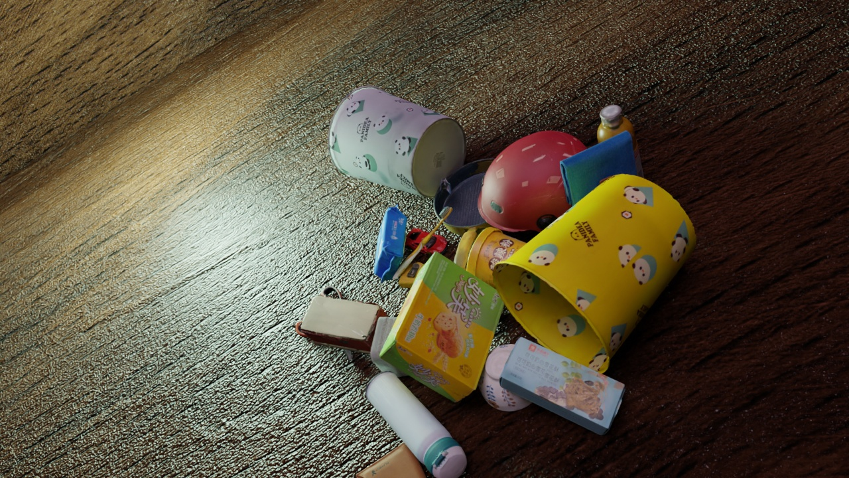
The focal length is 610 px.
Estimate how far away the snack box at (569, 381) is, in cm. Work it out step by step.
Endpoints: (507, 359), (617, 411)
True size ≈ 18.6 cm
Size in pixels = sqrt((617 - 507)^2 + (411 - 359)^2) = 122 px
Distance = focal length * true size / size in pixels = 610 * 18.6 / 122 = 93.0 cm
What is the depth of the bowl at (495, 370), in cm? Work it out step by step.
Endpoints: (495, 348), (512, 411)
True size ≈ 11.0 cm
Size in pixels = sqrt((512 - 495)^2 + (411 - 348)^2) = 65 px
Distance = focal length * true size / size in pixels = 610 * 11.0 / 65 = 103.2 cm
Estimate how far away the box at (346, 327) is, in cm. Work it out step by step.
Endpoints: (296, 323), (372, 339)
True size ≈ 15.4 cm
Size in pixels = sqrt((372 - 296)^2 + (339 - 323)^2) = 78 px
Distance = focal length * true size / size in pixels = 610 * 15.4 / 78 = 120.4 cm
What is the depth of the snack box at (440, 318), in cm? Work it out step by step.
Endpoints: (473, 275), (420, 383)
True size ≈ 20.5 cm
Size in pixels = sqrt((473 - 420)^2 + (383 - 275)^2) = 120 px
Distance = focal length * true size / size in pixels = 610 * 20.5 / 120 = 104.2 cm
